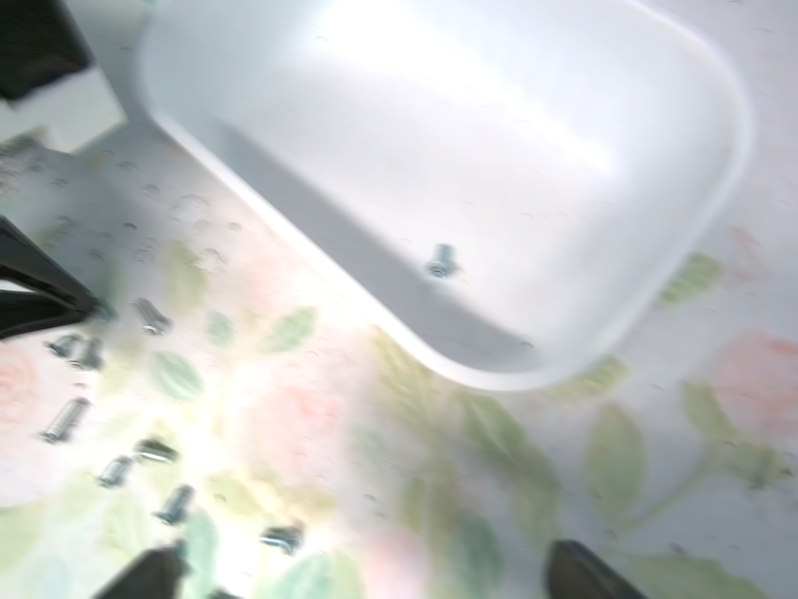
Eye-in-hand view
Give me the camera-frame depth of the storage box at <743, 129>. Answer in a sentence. It's 0.14 metres away.
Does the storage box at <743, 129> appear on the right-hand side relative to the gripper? yes
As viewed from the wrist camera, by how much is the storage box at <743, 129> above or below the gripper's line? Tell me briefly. 0.09 metres up.
